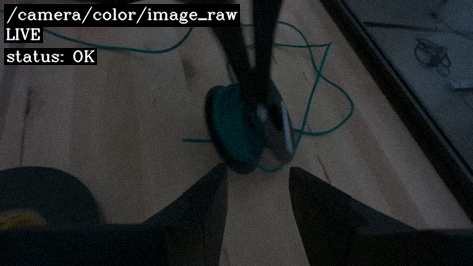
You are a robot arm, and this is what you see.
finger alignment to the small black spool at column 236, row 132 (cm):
1.2 left, then 0.1 up
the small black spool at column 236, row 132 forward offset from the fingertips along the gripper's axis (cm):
5.4
